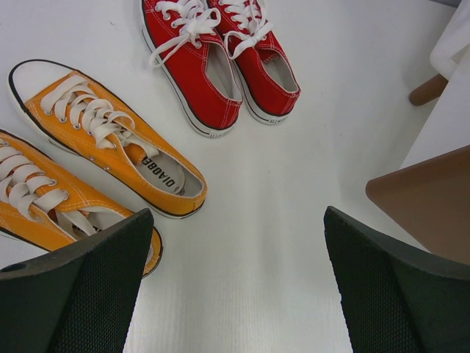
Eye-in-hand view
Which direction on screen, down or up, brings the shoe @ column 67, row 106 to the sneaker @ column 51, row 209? down
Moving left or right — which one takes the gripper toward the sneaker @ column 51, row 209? left
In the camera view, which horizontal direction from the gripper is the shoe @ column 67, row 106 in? left
